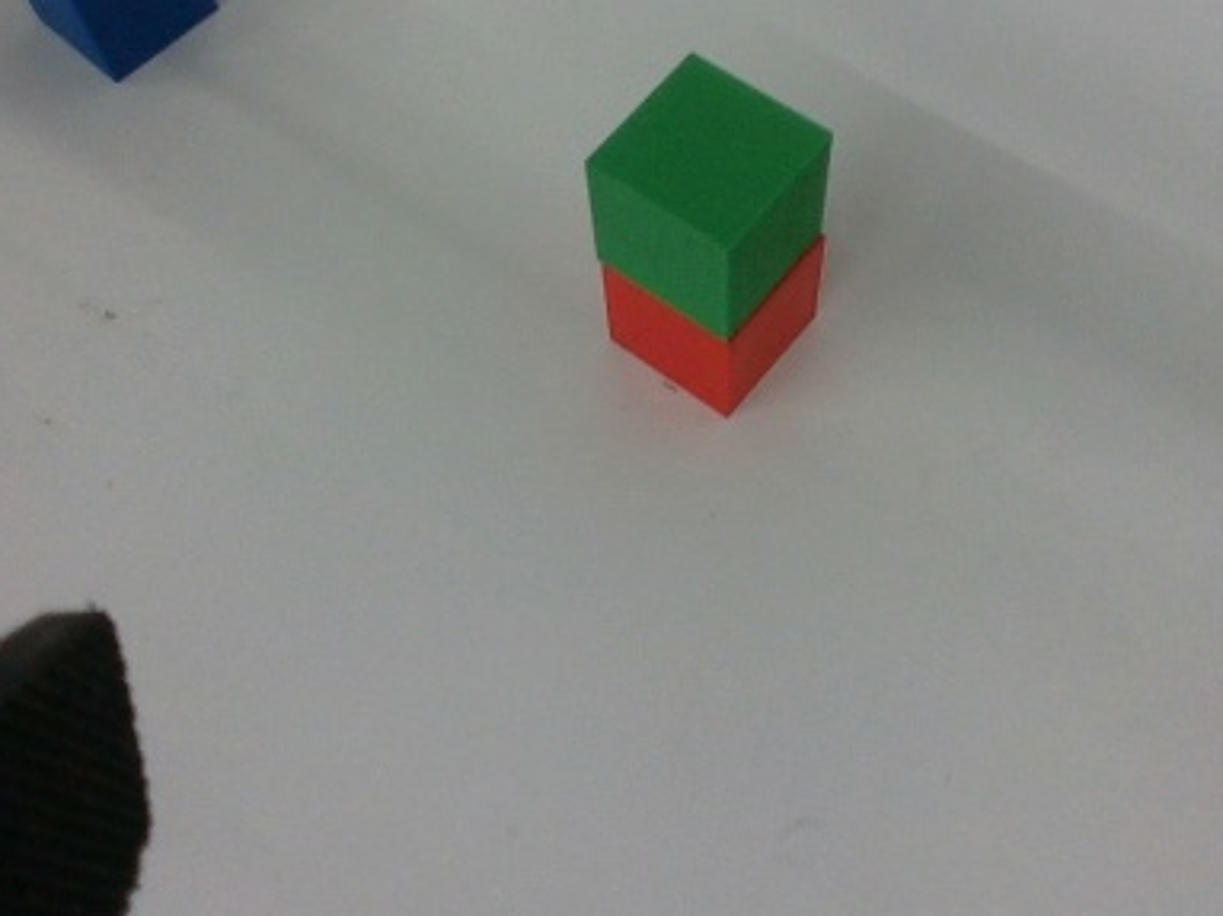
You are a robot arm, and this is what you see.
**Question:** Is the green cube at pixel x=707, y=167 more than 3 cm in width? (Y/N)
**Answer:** Y.

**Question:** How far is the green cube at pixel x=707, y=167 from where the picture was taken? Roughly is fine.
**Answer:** 40 cm.

